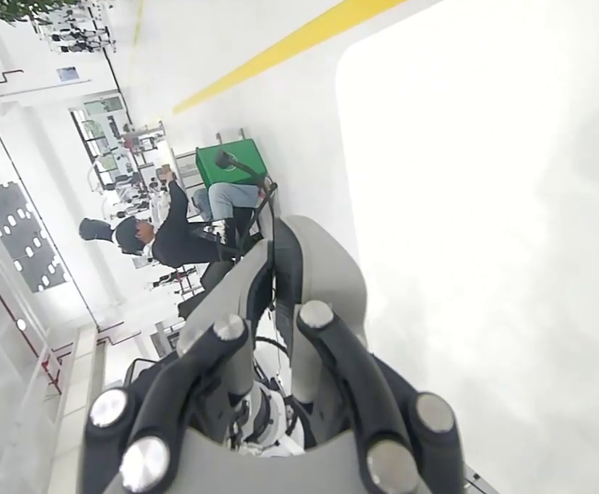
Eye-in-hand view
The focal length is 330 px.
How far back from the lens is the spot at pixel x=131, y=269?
Roughly 6.68m.

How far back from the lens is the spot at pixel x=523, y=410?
Roughly 0.37m.

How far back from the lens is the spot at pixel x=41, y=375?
Roughly 5.90m.

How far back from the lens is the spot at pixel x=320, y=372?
Roughly 0.09m.

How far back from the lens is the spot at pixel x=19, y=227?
Roughly 5.86m.

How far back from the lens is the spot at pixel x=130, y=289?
Roughly 6.77m.

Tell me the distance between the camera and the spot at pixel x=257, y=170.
Roughly 2.35m.

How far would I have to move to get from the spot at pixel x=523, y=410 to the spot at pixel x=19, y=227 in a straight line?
Roughly 7.98m.

